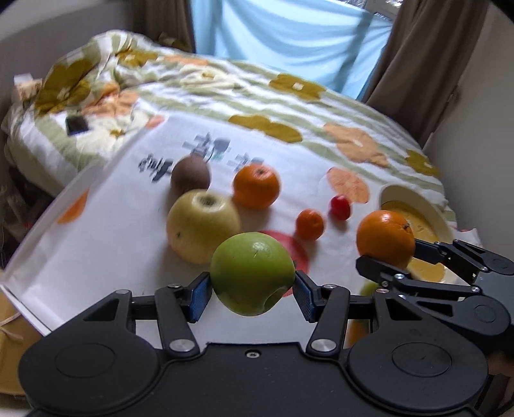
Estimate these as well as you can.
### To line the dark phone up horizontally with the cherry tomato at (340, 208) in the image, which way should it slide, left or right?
Right

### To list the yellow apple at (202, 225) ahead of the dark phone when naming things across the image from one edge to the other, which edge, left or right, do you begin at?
Right

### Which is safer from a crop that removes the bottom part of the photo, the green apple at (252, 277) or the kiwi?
The kiwi

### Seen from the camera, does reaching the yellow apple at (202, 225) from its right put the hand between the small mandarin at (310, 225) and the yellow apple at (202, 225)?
Yes

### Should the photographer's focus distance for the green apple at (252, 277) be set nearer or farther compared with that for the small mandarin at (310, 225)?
Nearer

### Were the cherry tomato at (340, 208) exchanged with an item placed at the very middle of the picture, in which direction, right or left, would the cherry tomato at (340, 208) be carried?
Left

